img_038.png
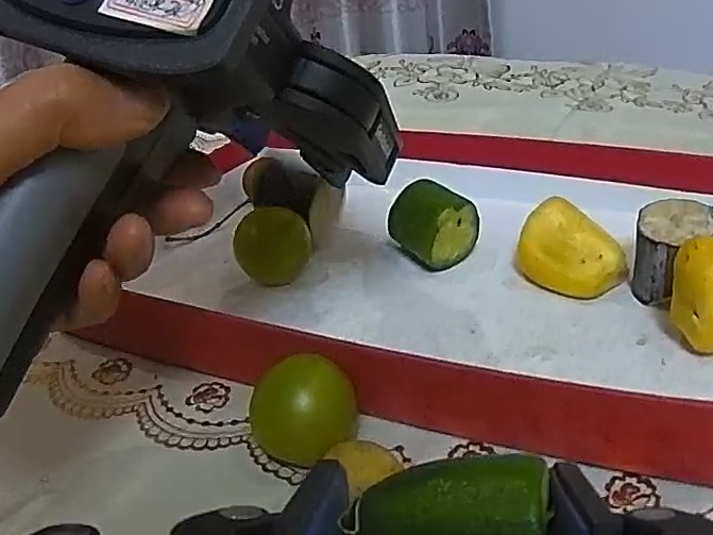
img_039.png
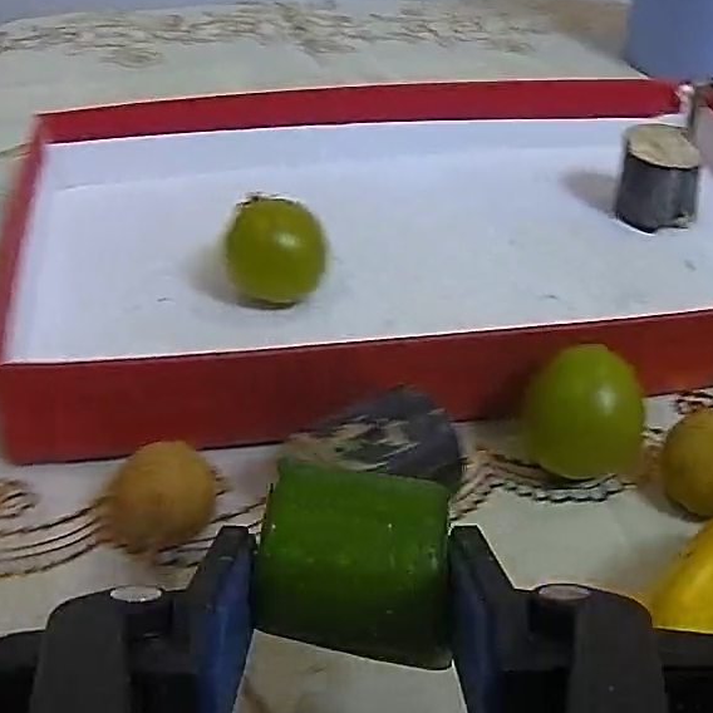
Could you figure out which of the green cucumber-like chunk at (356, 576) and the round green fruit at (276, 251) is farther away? the round green fruit
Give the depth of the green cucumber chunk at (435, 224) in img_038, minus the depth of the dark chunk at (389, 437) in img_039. 12.1 centimeters
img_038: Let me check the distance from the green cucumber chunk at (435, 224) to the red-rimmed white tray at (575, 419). ~13.3 centimeters
